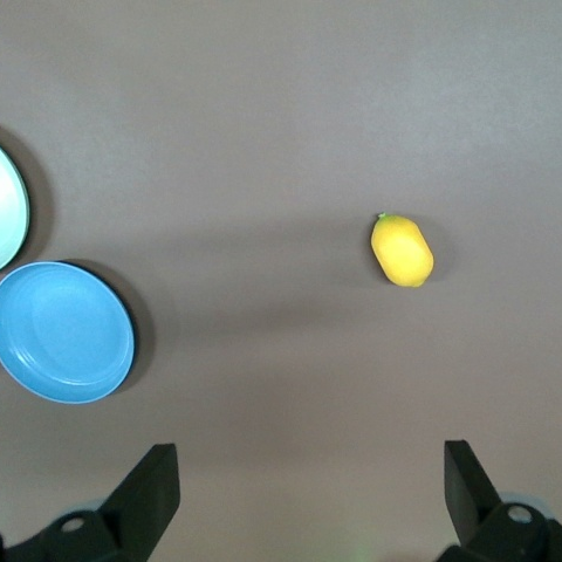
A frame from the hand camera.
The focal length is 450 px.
Q1. What planar nudge makes the fingers point straight at the lemon? I need it in meters. Use signs: + is right and down.
A1. [0.07, -0.06]

Q2. How much more forward travel do the fingers need to be level with the lemon? I need it in meters.
A2. 0.33

